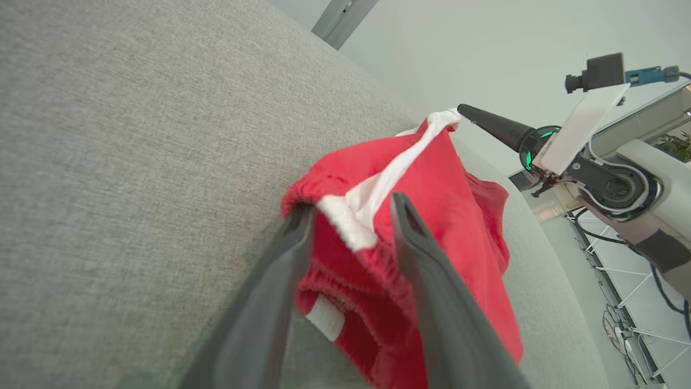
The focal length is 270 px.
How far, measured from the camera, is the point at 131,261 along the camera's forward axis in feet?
0.315

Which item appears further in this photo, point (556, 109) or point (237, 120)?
point (556, 109)

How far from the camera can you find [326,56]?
28.5 cm

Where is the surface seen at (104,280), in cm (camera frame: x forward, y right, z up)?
(8.9, -8.5, -3.4)

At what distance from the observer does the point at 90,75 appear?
0.115 meters

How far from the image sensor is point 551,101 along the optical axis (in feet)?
2.648

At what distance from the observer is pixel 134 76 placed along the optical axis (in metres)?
0.129

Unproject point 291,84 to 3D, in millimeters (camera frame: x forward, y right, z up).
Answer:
(209, -42, 81)

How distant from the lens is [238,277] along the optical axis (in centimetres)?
11.7

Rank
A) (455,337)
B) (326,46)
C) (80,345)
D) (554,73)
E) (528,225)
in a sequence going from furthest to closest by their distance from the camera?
(554,73) → (528,225) → (326,46) → (80,345) → (455,337)

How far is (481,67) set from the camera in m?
0.685

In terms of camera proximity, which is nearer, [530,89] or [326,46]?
[326,46]

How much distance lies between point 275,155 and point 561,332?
43.4 centimetres

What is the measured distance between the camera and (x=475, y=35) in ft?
2.004

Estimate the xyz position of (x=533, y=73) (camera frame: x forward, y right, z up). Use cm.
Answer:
(71.0, 52.3, 31.2)

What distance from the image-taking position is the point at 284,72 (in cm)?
21.2

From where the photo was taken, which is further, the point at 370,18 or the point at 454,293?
the point at 370,18

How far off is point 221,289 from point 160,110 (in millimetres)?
93

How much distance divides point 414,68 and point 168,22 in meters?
0.619

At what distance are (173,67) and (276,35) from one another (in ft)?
0.392

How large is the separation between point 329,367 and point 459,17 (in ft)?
2.281

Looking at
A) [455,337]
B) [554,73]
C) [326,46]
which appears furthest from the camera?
[554,73]

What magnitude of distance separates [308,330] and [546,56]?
34.44 inches
